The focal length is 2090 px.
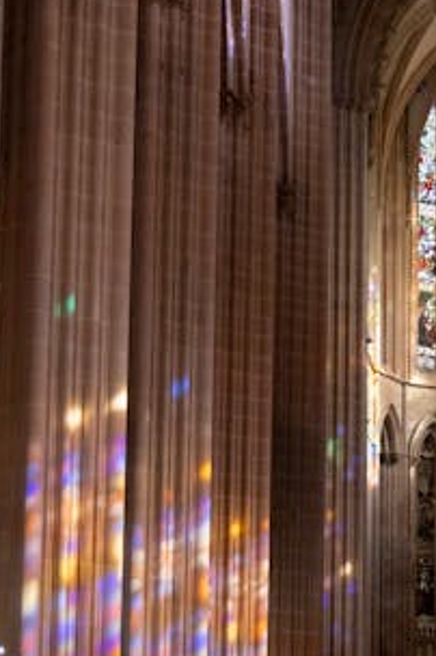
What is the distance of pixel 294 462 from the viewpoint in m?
45.0

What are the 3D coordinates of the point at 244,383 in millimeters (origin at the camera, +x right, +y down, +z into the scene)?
(475, 969, 36835)

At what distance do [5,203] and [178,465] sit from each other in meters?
6.84

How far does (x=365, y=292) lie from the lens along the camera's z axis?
52.3m

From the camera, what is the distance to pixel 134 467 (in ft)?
95.4

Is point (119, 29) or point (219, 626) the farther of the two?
point (219, 626)

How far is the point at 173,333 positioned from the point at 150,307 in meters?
0.62

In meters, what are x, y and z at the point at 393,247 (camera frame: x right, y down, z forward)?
(5.26, -2.42, 62.55)

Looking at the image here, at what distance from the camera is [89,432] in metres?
24.6

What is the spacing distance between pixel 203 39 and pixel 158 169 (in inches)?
93.0

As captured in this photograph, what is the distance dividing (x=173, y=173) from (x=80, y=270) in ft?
22.4

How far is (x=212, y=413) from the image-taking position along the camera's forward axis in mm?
32740

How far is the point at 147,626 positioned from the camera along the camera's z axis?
28.6m

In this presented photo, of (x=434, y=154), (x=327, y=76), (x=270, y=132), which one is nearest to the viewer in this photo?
(x=270, y=132)

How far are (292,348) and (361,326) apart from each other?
6.53 meters

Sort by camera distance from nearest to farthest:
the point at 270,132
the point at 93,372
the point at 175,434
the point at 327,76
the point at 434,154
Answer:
the point at 93,372
the point at 175,434
the point at 270,132
the point at 327,76
the point at 434,154

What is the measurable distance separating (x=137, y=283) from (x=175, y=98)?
9.90 ft

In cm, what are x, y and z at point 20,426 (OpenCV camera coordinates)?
(-218, 109, 2327)

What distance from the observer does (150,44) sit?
1242 inches

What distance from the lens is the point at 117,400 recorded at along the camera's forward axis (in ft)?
82.6

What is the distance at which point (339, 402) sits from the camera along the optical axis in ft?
163

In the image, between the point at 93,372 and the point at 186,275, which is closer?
the point at 93,372

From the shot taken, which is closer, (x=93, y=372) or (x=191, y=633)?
(x=93, y=372)
